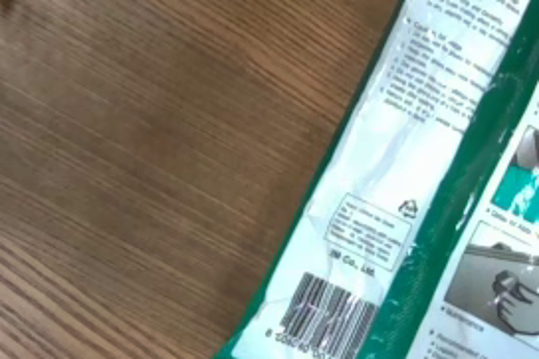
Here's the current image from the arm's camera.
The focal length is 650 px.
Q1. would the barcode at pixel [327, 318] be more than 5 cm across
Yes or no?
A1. No

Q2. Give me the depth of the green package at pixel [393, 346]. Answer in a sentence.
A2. The range from the camera to the green package at pixel [393, 346] is 27.0 cm.

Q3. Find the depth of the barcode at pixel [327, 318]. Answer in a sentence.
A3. In this image, the depth of the barcode at pixel [327, 318] is roughly 26.8 cm.

